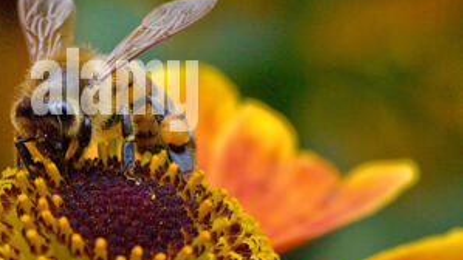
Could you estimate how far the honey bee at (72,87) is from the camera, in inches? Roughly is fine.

3

